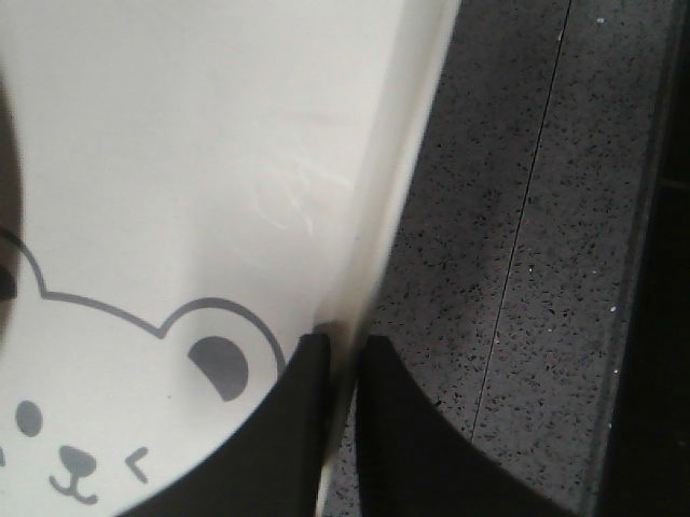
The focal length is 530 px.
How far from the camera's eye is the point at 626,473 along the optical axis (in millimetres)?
248

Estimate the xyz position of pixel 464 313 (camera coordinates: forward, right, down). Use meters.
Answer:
(0.276, 0.060, 0.037)

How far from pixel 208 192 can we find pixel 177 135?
0.59 inches

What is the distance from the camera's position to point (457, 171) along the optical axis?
0.292 metres

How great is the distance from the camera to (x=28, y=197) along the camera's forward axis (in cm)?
13.8

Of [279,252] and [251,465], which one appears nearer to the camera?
[251,465]

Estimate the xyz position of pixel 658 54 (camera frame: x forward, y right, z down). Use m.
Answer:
(0.290, 0.167, -0.101)

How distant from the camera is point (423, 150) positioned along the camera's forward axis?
0.977ft

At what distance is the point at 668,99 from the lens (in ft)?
0.931

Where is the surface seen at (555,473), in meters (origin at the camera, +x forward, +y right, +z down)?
(0.255, 0.098, 0.109)

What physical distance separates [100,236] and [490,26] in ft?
0.840

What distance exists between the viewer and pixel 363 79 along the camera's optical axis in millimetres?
115

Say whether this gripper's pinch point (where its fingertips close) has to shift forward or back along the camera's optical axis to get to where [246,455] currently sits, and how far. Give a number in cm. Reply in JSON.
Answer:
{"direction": "back", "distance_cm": 4.9}

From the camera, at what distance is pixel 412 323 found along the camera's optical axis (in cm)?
27.9

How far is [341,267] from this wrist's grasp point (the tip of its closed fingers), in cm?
2.4

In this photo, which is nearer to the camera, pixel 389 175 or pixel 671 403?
pixel 389 175

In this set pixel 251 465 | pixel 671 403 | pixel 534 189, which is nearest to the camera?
pixel 251 465

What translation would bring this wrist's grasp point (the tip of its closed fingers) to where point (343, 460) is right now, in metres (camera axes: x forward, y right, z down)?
(0.148, -0.002, 0.079)

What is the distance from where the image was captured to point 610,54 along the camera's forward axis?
0.965ft

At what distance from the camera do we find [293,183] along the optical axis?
122 mm

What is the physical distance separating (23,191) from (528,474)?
0.240m

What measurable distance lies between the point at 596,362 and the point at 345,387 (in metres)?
0.194

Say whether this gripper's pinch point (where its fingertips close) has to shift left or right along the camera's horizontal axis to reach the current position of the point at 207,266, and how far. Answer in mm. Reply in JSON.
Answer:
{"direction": "left", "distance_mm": 34}

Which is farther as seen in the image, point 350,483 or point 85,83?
point 350,483

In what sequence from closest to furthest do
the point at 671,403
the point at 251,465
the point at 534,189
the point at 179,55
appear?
the point at 251,465 → the point at 179,55 → the point at 671,403 → the point at 534,189

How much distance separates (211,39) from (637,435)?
0.817ft

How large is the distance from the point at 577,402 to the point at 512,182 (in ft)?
0.376
